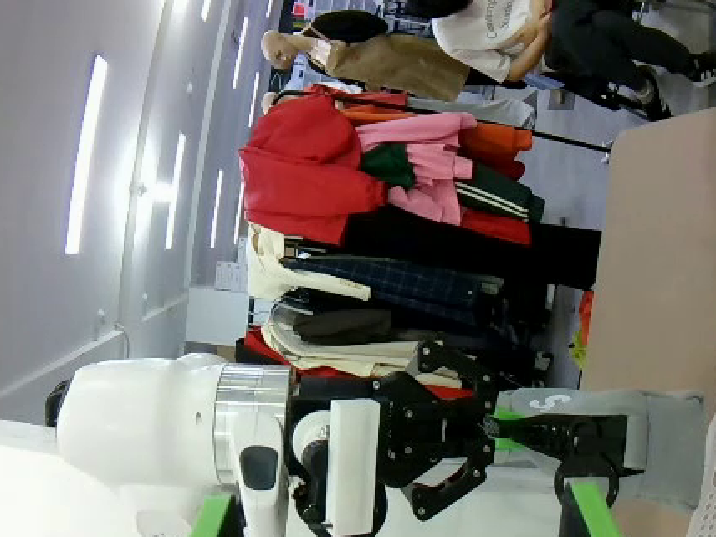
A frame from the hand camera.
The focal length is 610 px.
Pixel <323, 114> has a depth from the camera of 181 cm.
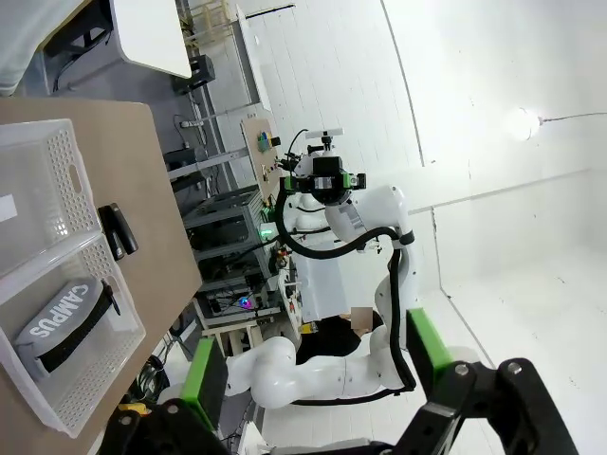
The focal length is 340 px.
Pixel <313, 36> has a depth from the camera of 329 cm.
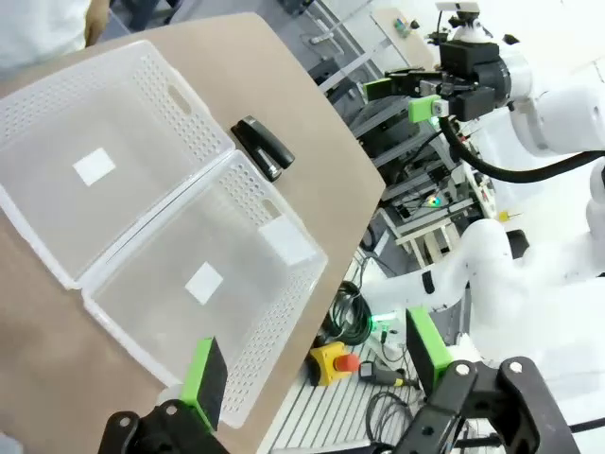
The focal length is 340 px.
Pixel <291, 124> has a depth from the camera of 70 cm.
